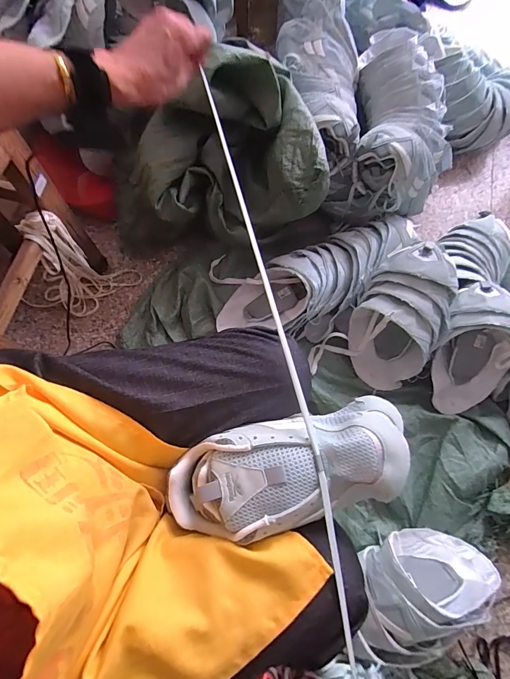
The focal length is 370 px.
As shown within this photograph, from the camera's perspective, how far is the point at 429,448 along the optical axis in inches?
30.30

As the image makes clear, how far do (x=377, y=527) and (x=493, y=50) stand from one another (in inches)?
68.62

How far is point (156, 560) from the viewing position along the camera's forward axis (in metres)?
0.343

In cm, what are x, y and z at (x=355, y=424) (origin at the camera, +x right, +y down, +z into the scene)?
(10.2, 8.7, 37.1)

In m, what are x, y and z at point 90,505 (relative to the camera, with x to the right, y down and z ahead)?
(-0.144, 0.145, 0.319)

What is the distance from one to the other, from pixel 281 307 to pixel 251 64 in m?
0.455

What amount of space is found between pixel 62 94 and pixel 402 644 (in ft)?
2.784

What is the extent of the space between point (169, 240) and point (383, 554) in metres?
0.805

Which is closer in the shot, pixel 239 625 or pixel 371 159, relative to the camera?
pixel 239 625

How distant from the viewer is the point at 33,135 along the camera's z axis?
0.868 m

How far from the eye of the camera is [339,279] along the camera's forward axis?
792mm

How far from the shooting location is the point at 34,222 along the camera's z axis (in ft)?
2.098

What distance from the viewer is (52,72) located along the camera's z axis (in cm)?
34.1

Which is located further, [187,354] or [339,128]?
[339,128]

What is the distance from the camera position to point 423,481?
2.488 feet

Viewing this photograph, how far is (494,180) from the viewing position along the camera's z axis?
1.057m

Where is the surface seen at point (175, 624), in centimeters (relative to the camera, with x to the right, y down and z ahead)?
(-6.7, 24.0, 30.8)

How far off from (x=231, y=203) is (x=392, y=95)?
16.21 inches

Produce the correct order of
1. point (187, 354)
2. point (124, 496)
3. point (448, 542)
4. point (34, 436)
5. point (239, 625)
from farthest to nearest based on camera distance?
point (448, 542)
point (187, 354)
point (124, 496)
point (239, 625)
point (34, 436)

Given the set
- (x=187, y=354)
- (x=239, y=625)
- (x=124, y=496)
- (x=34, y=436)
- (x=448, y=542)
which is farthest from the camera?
(x=448, y=542)

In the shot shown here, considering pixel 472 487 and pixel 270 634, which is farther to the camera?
pixel 472 487

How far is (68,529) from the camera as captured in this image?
0.231m

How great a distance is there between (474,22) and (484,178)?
76.0cm
